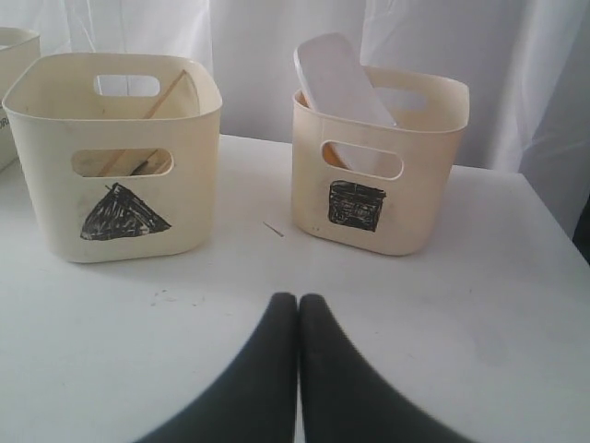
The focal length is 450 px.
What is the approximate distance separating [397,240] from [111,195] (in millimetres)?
278

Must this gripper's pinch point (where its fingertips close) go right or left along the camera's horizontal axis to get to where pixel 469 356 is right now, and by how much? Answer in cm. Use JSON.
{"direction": "right", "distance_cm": 14.4}

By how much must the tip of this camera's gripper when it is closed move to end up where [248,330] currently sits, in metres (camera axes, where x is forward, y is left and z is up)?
(0.254, 0.037, -0.072)

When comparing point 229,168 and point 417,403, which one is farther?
point 229,168

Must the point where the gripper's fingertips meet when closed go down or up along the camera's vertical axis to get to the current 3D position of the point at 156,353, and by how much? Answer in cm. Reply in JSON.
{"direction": "down", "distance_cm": 8.1}

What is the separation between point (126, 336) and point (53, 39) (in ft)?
2.231

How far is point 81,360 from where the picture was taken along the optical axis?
333mm

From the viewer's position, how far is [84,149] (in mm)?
375

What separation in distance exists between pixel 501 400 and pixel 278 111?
22.96 inches

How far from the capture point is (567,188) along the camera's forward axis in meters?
0.758

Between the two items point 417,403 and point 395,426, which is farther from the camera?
point 417,403

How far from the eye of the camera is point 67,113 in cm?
55.5

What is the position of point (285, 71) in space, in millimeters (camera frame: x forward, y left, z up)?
(764, 14, 223)

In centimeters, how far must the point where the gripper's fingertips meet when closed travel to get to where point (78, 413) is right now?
24.6

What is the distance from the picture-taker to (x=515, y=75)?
2.319ft

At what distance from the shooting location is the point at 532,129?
0.716m

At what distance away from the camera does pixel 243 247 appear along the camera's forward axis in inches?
18.73

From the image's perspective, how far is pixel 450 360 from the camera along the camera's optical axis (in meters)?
0.369

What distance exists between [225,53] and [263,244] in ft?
1.377

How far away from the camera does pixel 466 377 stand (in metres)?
0.355

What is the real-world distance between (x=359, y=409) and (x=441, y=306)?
384 mm

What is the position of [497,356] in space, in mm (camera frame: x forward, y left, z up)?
(377, -167, -125)

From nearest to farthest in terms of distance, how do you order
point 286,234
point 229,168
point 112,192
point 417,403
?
point 417,403, point 112,192, point 286,234, point 229,168

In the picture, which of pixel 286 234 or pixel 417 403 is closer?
pixel 417 403

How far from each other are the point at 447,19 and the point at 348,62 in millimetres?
214

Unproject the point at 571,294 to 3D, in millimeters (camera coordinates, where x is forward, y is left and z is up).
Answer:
(462, -279, -91)

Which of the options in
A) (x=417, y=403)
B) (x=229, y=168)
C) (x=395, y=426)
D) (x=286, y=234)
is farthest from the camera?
(x=229, y=168)
